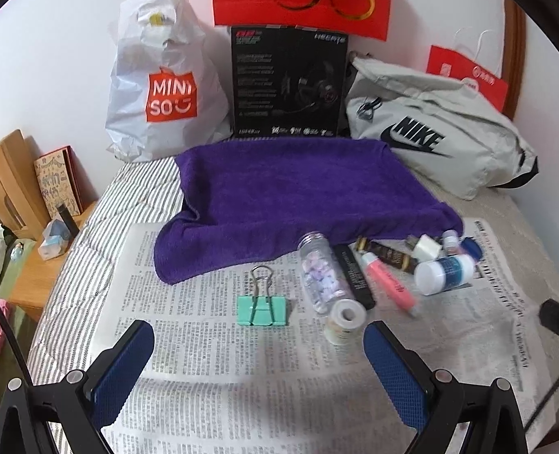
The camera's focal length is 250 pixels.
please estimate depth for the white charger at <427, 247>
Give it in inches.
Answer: The depth is 9.8 inches.
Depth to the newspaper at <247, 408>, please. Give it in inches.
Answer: That's 5.4 inches.
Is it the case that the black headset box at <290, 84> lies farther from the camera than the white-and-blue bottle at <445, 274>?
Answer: yes
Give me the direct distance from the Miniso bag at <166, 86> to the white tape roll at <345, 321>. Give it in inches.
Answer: 15.4 inches or so.
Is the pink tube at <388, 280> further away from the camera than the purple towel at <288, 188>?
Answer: no
